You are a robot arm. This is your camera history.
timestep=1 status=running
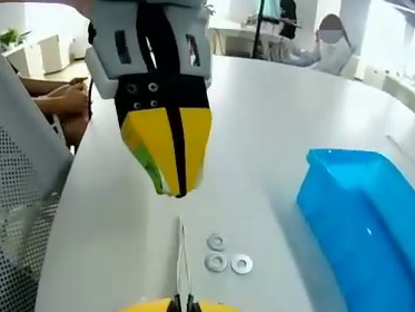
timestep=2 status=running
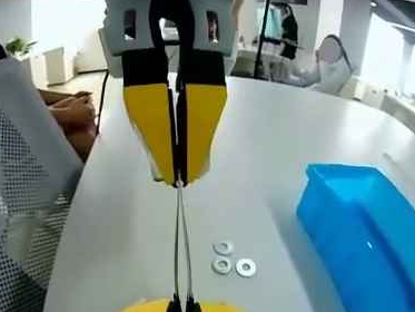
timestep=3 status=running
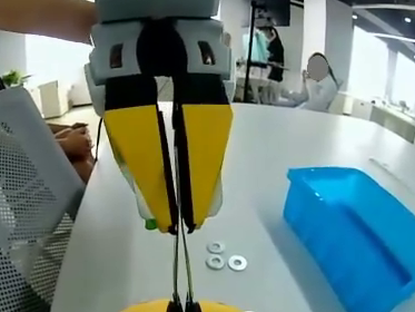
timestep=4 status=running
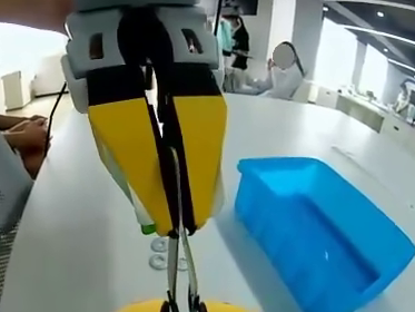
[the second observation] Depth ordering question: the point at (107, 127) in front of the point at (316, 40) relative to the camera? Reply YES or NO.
YES.

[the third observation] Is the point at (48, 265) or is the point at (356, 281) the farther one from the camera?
The point at (48, 265).

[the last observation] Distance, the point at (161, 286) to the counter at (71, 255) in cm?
~7.8 centimetres.

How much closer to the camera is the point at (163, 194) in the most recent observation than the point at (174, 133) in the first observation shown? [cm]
5.9 centimetres.

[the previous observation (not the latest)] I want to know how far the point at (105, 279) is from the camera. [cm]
~14.8 centimetres.

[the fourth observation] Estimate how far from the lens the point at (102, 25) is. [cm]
~10.1 centimetres.

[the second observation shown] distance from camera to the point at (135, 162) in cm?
~26.7 centimetres.

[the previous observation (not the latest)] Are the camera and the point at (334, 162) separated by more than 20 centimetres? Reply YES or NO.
YES.

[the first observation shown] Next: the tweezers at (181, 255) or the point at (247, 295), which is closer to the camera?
The point at (247, 295).

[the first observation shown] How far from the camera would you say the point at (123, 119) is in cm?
~11.3 centimetres.

